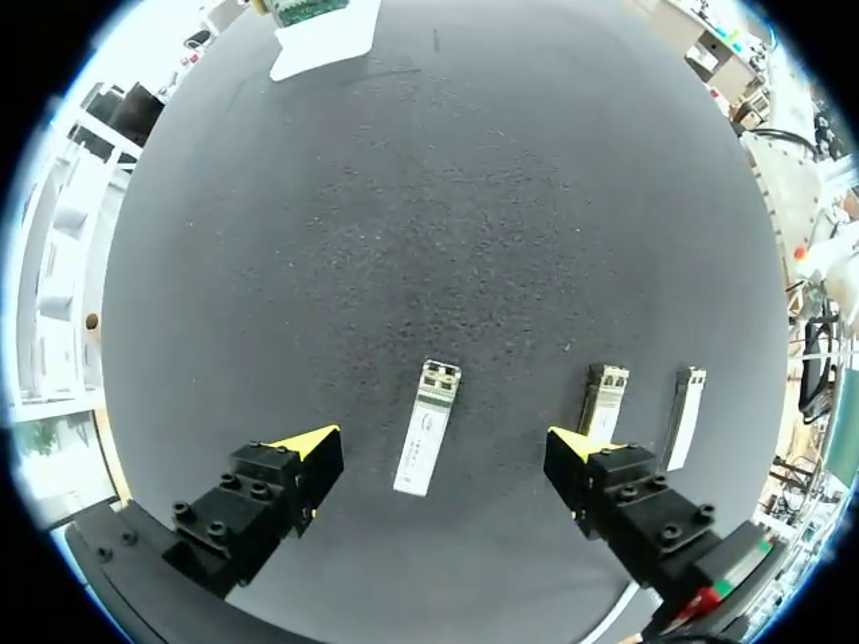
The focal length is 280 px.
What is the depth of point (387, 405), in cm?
11.0
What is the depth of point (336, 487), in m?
0.108
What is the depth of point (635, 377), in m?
0.109
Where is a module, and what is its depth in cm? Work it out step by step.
Pixel: (426, 447)
Opposite edges: (409, 424), (444, 433)
Size in pixels = √((444 − 409)² + (433 − 424)²) = 36 px
Physical size ≈ 1.4 cm
Depth = focal length × physical size ÷ size in pixels = 280 × 1.4 ÷ 36 = 10.9 cm
